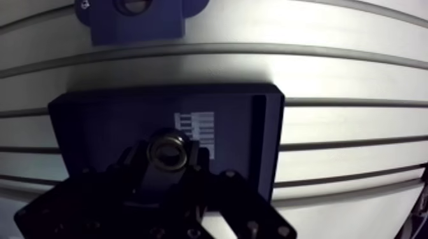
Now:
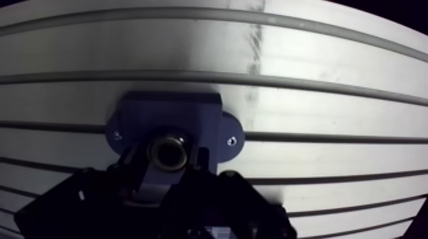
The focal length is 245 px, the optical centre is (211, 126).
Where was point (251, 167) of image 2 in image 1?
[226, 28]
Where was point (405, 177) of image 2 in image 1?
[415, 68]
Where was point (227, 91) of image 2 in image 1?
out of view
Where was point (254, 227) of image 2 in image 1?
on the gripper
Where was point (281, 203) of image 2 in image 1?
[271, 81]
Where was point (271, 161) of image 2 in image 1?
[248, 21]
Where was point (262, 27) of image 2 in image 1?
out of view
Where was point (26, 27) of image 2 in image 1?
out of view
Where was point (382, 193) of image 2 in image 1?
[393, 86]
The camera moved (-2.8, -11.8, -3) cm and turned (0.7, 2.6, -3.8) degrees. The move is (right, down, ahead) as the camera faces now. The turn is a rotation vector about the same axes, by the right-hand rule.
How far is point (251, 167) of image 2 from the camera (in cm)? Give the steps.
In image 1: (226, 28)
Lens distortion: too large to triangulate
Estimated depth ≈ 22.5 cm
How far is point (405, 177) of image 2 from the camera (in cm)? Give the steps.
In image 1: (415, 68)
Lens distortion: too large to triangulate
Estimated depth ≈ 24.6 cm
